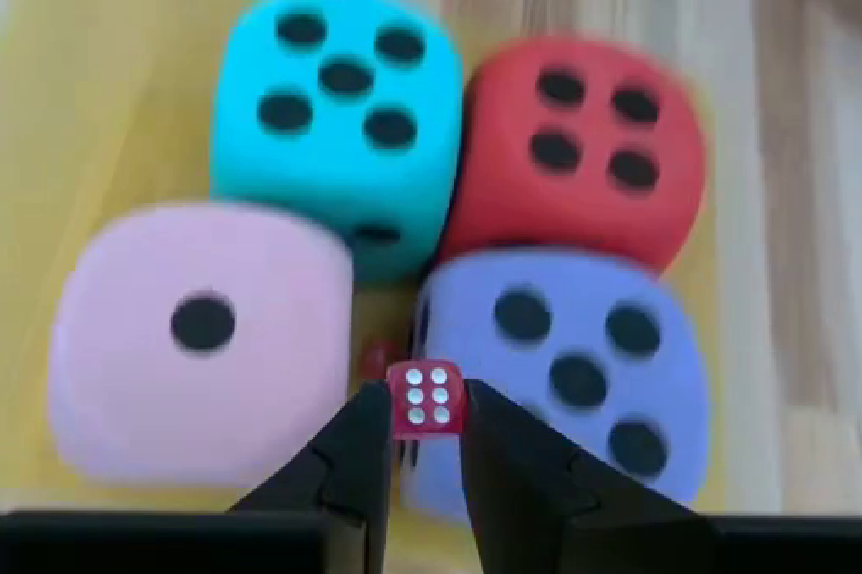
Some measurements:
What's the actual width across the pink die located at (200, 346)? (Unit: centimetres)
7.7 cm

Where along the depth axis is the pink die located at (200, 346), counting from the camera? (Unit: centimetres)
14.4 cm

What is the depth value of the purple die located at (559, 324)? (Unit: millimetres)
155 mm

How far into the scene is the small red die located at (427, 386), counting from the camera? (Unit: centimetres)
10.1 cm

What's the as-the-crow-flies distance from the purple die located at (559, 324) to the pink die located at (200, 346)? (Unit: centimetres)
9.8 cm

